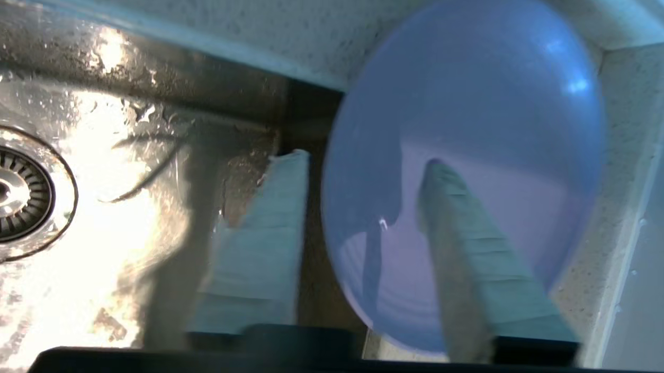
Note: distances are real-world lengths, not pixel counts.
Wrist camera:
Prompt: dist the spot at (55, 102) to the spot at (172, 288)? Roughly is fine.
Response: 8 in

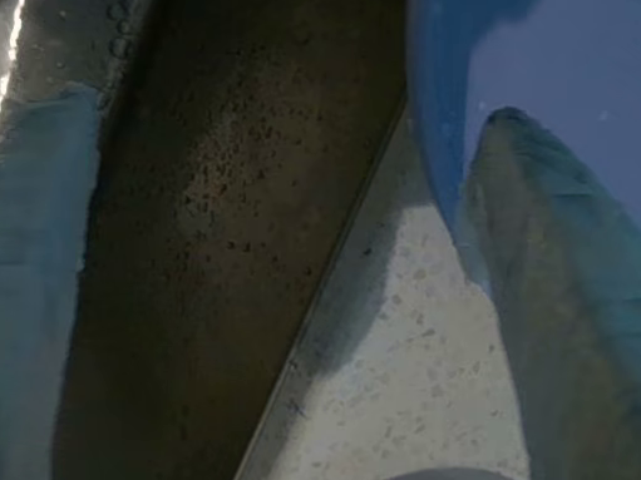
Prompt: dist the spot at (200, 201) to the speckled counter at (407, 369)? Roughly is fine.
Response: 4 in

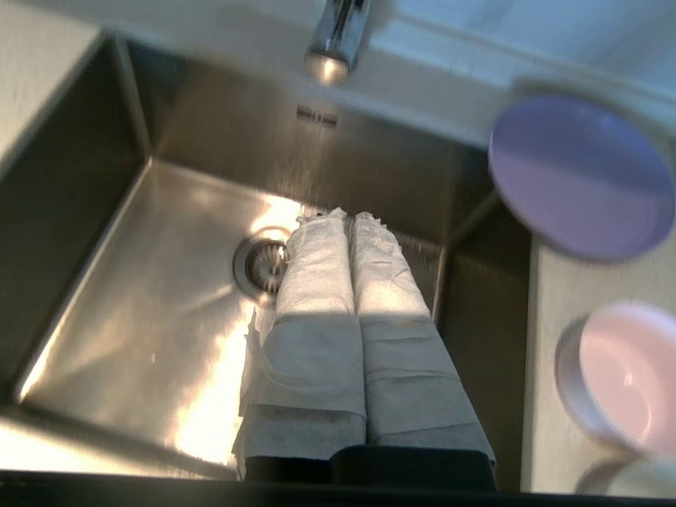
Prompt: dist the spot at (32, 398) to the lilac plate at (582, 177)? Roughly is fine.
Response: 26 in

